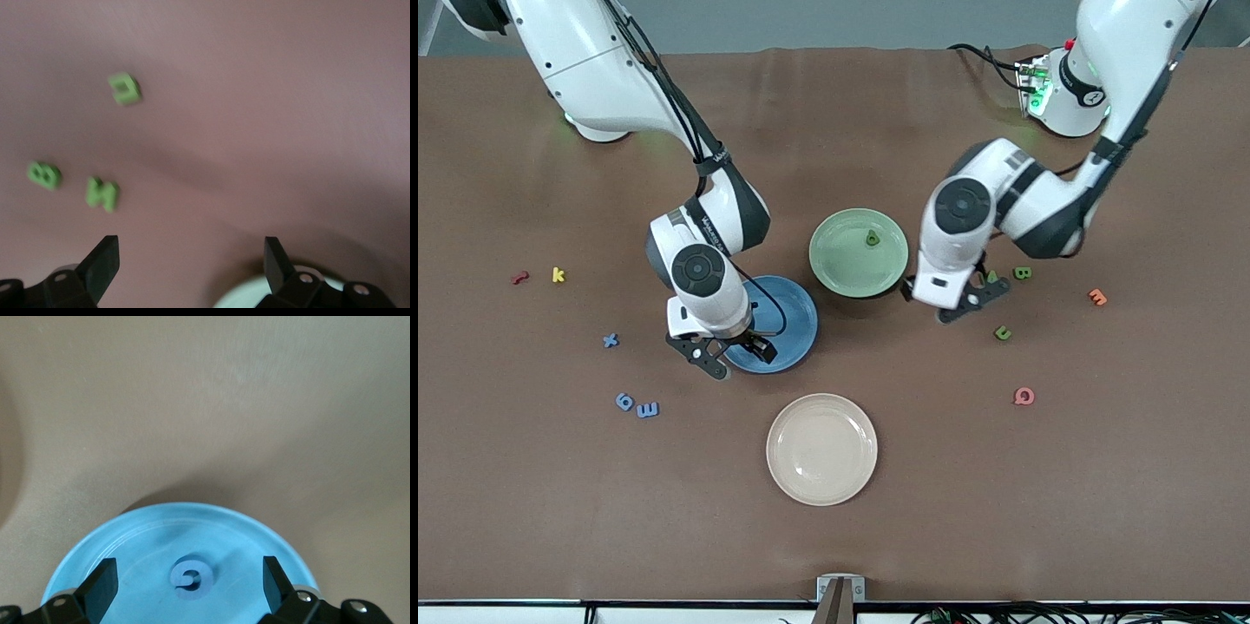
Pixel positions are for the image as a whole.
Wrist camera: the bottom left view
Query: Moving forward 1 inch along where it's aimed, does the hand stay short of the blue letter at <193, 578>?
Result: no
